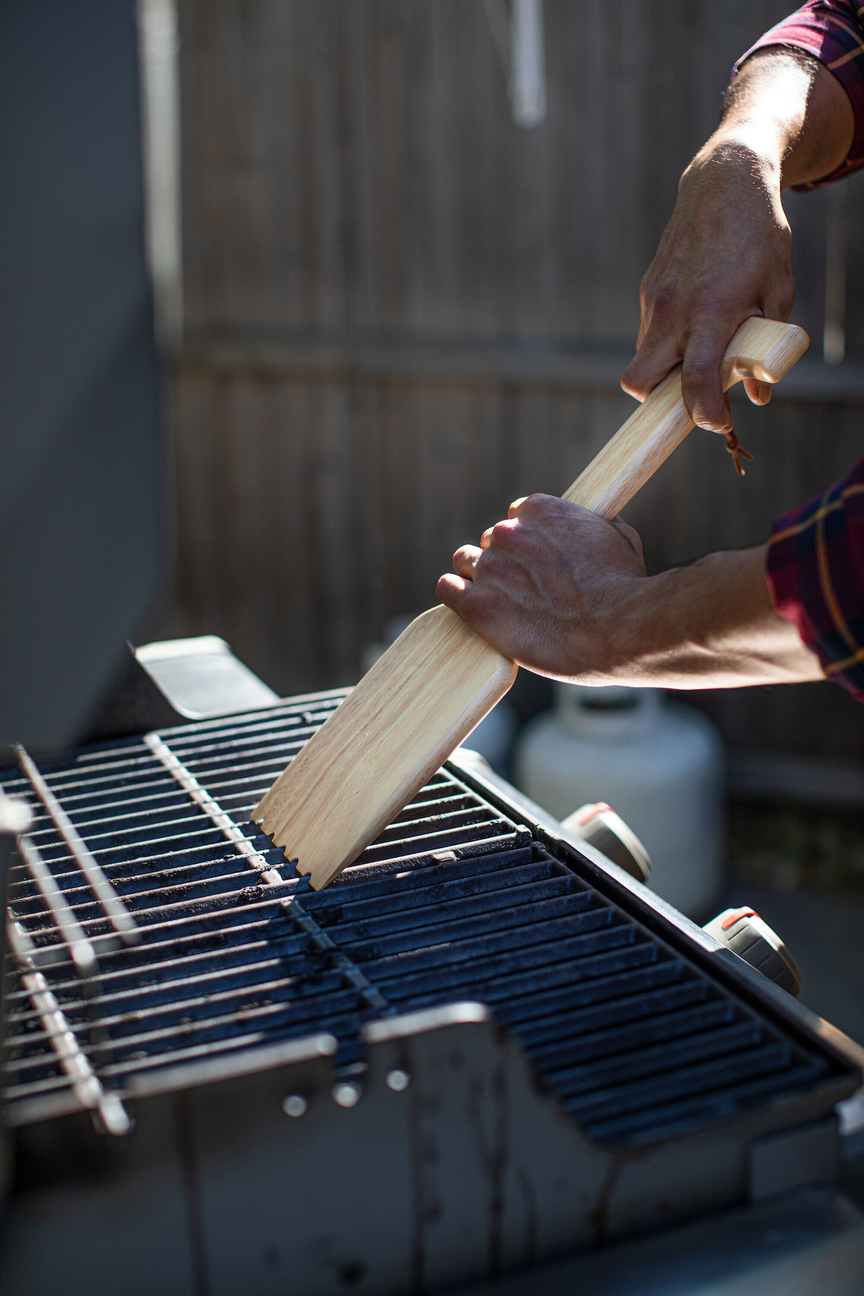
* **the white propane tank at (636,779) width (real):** 0.3 metres
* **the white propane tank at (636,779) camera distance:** 2.2 metres
